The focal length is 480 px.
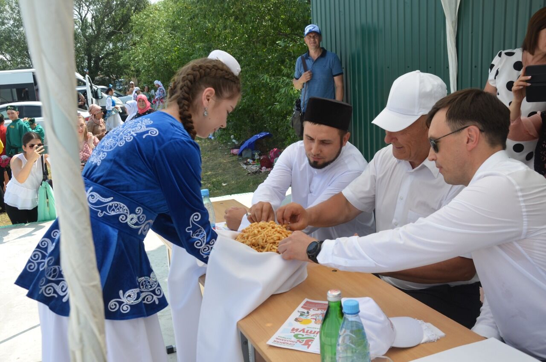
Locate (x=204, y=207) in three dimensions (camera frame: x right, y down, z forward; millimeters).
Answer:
(-271, 107, 1904)

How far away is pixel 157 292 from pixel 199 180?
481 millimetres

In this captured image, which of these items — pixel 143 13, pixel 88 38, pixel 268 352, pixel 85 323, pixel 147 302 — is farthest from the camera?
pixel 88 38

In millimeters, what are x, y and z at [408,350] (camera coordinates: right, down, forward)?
(433, 539, 1521)

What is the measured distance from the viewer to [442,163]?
1.82 m

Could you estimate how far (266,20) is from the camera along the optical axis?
444 inches

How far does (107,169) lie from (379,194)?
1566 mm

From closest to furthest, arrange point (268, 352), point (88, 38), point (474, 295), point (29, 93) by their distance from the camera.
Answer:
1. point (268, 352)
2. point (474, 295)
3. point (29, 93)
4. point (88, 38)

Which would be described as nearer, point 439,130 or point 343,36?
point 439,130

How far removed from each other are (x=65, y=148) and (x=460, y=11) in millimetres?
4704

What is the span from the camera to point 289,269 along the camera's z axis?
202 cm

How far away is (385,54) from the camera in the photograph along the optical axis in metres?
5.86

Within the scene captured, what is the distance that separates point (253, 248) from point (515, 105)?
70.3 inches

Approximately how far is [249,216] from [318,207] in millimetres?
403

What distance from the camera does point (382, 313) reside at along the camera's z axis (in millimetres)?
1507

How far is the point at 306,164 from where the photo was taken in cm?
342

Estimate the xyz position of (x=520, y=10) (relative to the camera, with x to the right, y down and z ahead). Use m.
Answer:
(2.04, -1.40, 3.93)

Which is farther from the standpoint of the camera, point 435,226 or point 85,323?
point 435,226

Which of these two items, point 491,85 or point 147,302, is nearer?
point 147,302

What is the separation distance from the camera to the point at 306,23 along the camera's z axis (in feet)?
35.3

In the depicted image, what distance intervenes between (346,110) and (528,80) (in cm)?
106

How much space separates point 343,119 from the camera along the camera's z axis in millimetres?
3043

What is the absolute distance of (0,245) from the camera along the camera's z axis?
20.2 feet
